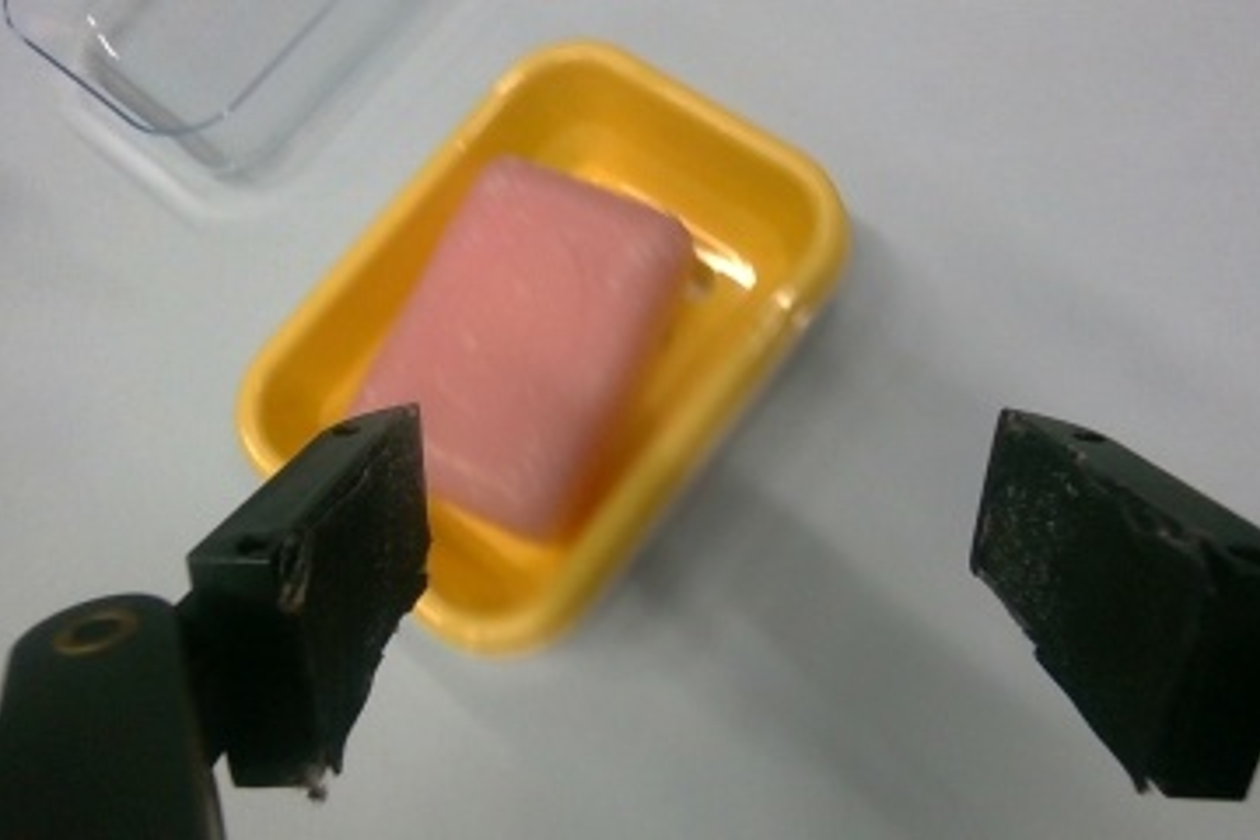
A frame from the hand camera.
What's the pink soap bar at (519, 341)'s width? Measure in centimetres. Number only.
5.1
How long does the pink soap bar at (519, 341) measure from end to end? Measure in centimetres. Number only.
7.5
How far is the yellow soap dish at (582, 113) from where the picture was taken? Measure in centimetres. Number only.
19.4
